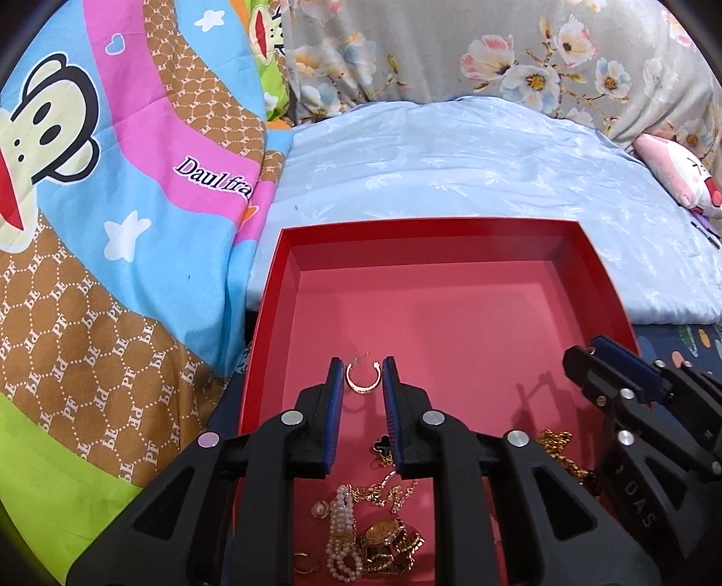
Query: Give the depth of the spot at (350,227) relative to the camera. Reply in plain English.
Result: It's 19.1cm away.
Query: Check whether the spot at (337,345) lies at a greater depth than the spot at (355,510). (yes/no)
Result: Yes
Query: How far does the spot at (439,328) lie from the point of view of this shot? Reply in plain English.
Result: Somewhere near 18.7cm.
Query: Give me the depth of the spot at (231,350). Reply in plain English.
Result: Maybe 21.7cm.
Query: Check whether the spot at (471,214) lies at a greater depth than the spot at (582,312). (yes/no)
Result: Yes
